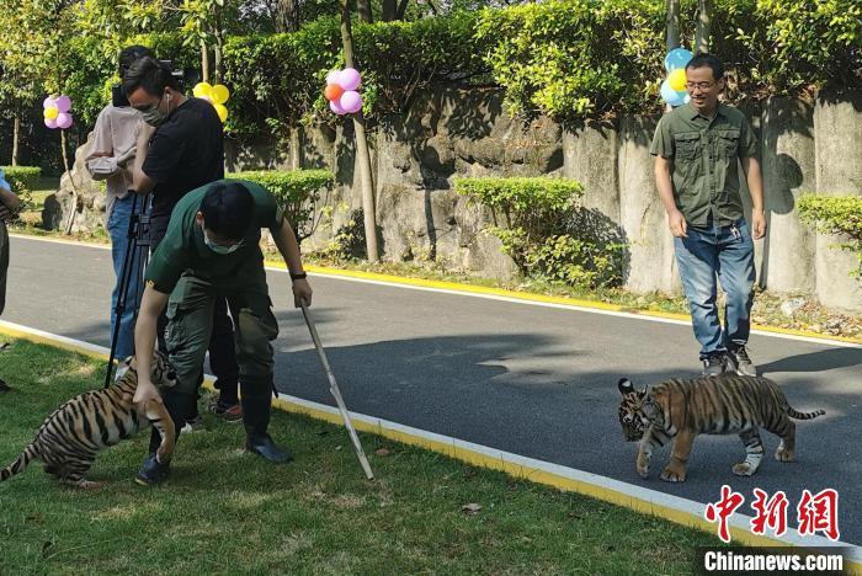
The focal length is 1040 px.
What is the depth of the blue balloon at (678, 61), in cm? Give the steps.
Edge pixels: (664, 58), (692, 58)
Physical size ~ 25.9 cm
Size in the image = 692 - 664 = 28 px
Depth = focal length * physical size / size in the image = 1040 * 25.9 / 28 = 962.0 cm
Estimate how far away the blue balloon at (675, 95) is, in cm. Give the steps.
Edge pixels: (660, 86), (688, 101)
Physical size ~ 29.9 cm
Size in the image = sqrt((688 - 660)**2 + (101 - 86)**2) = 32 px
Depth = focal length * physical size / size in the image = 1040 * 29.9 / 32 = 971.8 cm
